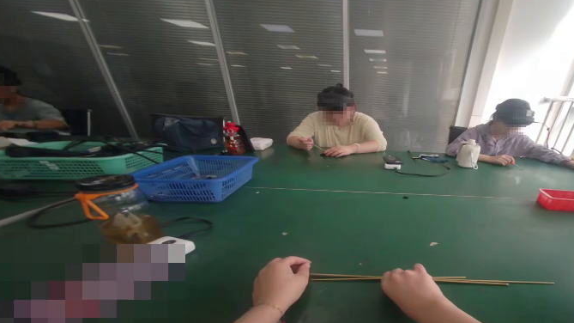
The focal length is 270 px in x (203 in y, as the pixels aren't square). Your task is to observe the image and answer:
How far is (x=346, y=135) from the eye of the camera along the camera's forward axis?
1749mm

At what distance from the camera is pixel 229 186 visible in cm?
90.7

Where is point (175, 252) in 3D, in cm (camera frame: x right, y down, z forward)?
(-17.4, 20.2, 51.2)

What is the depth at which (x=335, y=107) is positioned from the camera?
5.200 ft

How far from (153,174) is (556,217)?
48.38 inches

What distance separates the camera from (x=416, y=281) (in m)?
0.300

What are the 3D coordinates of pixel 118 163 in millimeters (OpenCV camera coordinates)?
(-506, 28, 1144)

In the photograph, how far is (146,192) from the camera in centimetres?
94.4

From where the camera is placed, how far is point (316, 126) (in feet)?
5.798

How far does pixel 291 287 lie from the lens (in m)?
0.360

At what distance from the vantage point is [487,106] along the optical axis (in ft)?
6.963

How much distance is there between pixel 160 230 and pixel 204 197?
225 mm

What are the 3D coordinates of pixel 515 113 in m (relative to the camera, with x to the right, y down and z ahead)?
(1.156, -0.367, 1.178)

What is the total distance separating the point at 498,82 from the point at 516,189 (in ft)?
6.328

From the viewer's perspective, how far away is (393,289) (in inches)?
12.26
